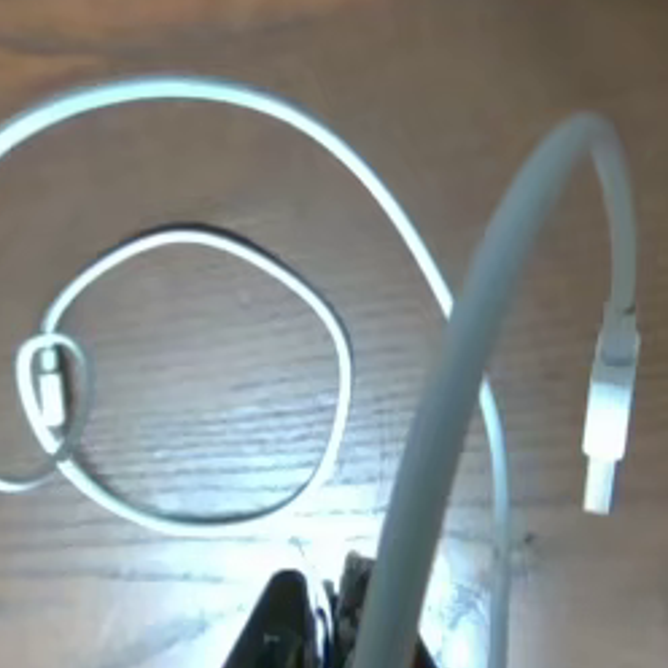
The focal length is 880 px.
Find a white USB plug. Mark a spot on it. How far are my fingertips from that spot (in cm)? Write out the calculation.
Where the fingertips would meet: pixel (302, 651), depth ≈ 9.5 cm
White USB plug: pixel (620, 338), depth ≈ 26.8 cm
Forward = object depth - fingertip depth = 26.8 - 9.5 = 17.3 cm
Right of the fingertips ≈ 9.7 cm
Down from the fingertips ≈ -3.2 cm
Total distance = √(forward² + right² + down²) = √(17.3² + 9.7² + (-3.2)²) = 20.1 cm
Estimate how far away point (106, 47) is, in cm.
27.0
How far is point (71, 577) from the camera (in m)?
0.311
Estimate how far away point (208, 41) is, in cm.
26.6
